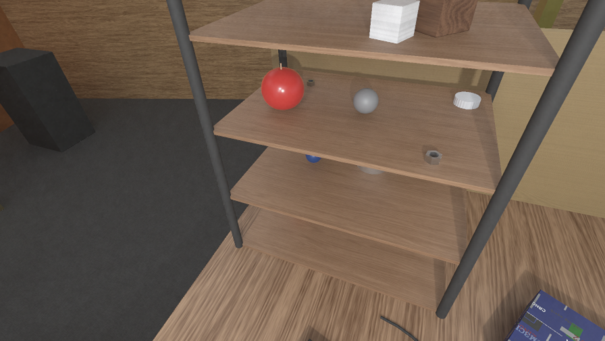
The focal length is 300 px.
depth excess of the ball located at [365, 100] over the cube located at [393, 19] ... 16.1cm
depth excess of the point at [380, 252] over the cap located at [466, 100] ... 13.5cm
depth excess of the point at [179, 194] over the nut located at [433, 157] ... 180.3cm
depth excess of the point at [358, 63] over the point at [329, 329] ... 16.2cm
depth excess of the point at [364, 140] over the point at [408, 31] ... 10.9cm
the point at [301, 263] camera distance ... 64.7cm
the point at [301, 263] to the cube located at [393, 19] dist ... 48.8cm
